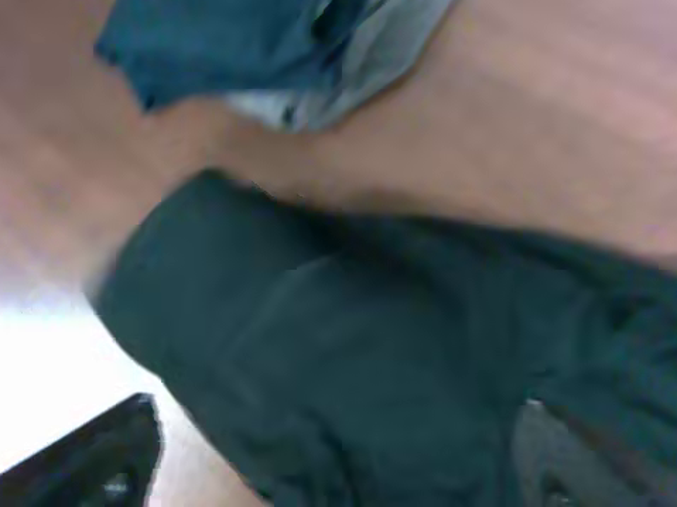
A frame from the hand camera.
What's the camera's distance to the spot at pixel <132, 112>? about 0.457 m
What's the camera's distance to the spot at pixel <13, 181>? about 0.466 m
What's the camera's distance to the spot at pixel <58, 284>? about 0.416 m
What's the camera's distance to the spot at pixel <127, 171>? about 0.436 m
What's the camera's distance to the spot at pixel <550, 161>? about 0.346 m
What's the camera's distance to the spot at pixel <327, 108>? about 0.387 m
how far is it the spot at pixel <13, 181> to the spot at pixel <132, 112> about 0.144 m
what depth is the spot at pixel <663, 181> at about 0.323 m
